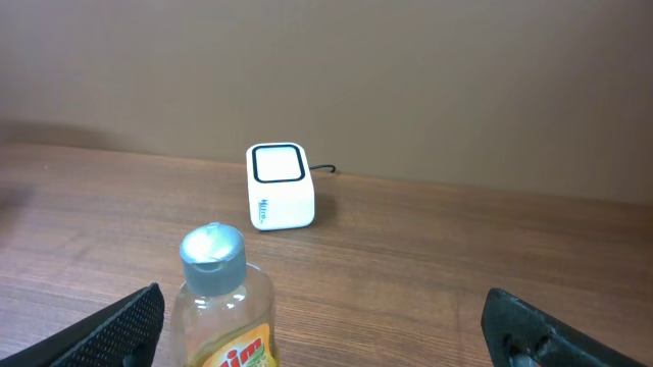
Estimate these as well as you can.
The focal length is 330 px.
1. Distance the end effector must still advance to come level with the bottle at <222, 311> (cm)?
5.4 cm
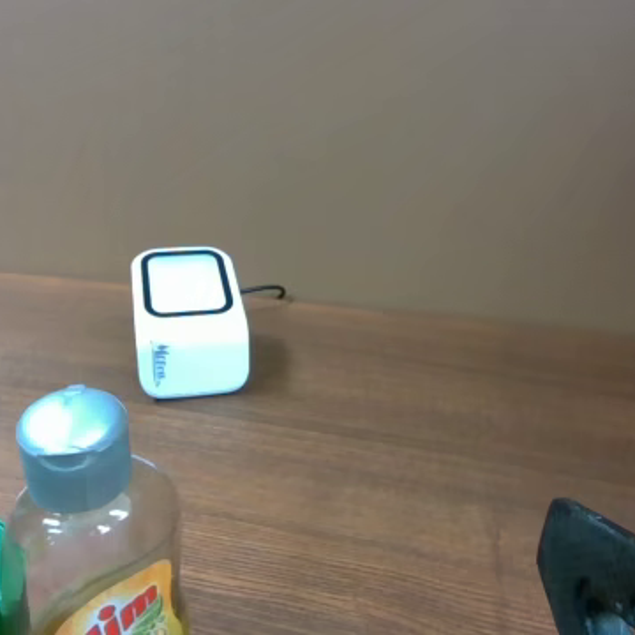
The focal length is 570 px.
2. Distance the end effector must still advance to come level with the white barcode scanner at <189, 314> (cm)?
35.3 cm
